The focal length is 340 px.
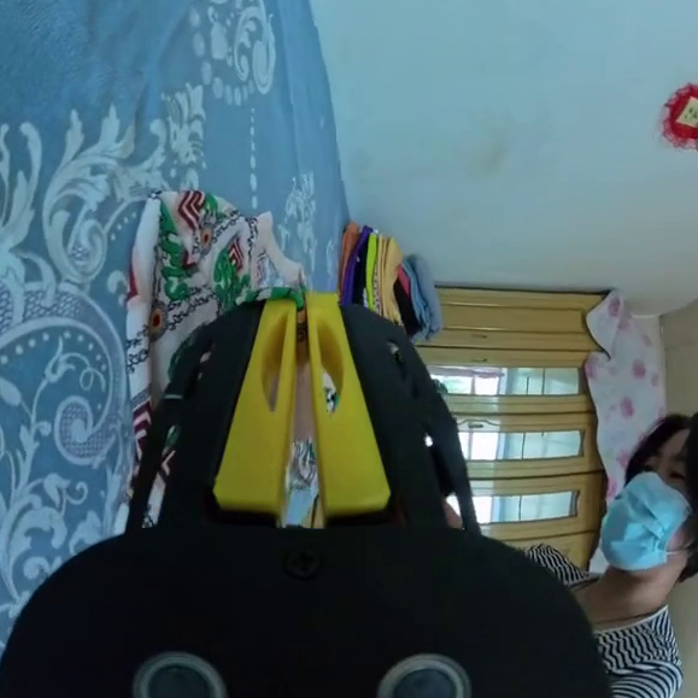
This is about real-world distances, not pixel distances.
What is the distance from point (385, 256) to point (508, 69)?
33.09 inches

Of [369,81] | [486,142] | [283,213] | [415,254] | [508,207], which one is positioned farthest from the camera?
[415,254]

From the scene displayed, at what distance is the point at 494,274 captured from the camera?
2.324m

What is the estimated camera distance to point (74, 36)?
9.7cm

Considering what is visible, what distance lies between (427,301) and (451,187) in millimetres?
796

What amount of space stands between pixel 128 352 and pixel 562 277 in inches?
109.15

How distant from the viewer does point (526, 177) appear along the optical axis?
1229 millimetres

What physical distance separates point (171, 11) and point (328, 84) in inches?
31.83

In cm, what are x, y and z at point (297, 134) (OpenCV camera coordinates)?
(-9.4, -42.2, 57.8)

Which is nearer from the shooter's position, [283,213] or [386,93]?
[283,213]

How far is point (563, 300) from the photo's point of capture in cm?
247.9

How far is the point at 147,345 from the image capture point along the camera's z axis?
21.7 cm

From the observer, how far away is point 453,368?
249.0 centimetres

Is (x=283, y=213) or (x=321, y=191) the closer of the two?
(x=283, y=213)

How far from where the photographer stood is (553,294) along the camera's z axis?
2.495 meters

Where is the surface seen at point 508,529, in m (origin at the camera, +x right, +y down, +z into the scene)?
(1.239, 1.394, 2.294)

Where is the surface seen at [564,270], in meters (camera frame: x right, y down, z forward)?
(1.566, -0.508, 2.147)

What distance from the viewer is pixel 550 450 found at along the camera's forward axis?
7.760 ft

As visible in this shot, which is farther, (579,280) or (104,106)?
(579,280)

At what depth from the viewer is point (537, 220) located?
1552 mm

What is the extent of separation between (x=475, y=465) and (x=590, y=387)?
110.4 cm

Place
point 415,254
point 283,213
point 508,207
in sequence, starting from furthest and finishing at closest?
point 415,254, point 508,207, point 283,213

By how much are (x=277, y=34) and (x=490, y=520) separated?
289.7 centimetres
